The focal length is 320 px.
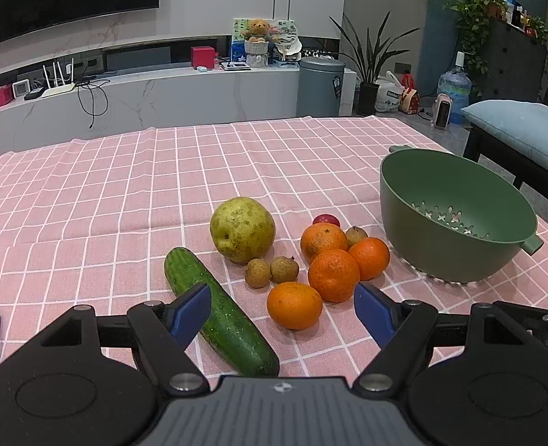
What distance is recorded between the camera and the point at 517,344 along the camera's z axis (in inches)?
2.58

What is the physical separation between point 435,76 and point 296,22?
129.9 cm

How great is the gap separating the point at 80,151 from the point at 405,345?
0.630 meters

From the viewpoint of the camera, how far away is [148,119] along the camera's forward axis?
1.613 metres

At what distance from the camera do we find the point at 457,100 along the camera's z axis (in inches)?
79.45

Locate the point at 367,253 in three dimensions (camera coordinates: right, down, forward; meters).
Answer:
(0.082, 0.027, 0.273)

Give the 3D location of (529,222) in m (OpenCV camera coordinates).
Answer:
(0.272, 0.002, 0.264)

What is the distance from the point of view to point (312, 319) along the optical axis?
0.230m

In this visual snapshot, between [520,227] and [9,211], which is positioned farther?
[9,211]

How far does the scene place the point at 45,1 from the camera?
3.627 ft

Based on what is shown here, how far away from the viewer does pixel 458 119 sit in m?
2.073

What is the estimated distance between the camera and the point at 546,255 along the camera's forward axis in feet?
1.085

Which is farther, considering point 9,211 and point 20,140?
point 20,140

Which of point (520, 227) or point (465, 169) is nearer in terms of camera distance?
point (520, 227)

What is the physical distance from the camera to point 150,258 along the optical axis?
319mm

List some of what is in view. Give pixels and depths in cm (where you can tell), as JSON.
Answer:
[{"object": "pear", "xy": [243, 229], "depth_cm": 27.2}, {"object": "cucumber", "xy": [220, 312], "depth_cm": 21.3}, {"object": "worktop", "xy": [108, 190], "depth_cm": 42.2}, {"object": "small red fruit", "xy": [326, 219]}]

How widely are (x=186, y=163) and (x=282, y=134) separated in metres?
0.206

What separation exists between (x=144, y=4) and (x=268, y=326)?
180.9 cm
